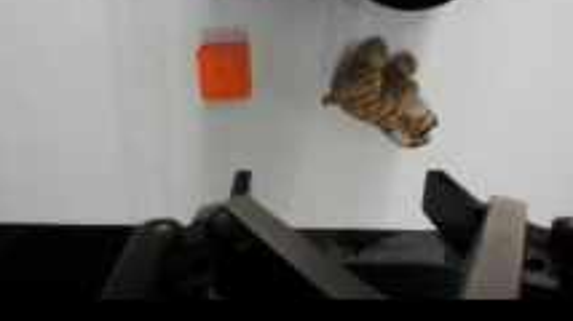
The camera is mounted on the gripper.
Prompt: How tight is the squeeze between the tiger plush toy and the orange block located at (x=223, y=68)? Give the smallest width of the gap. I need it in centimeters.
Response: About 10 cm

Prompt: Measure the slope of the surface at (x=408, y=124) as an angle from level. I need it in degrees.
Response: About 10°

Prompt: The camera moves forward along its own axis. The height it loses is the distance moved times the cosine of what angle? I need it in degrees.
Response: About 27°

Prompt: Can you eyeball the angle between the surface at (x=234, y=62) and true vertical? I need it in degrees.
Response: About 86°

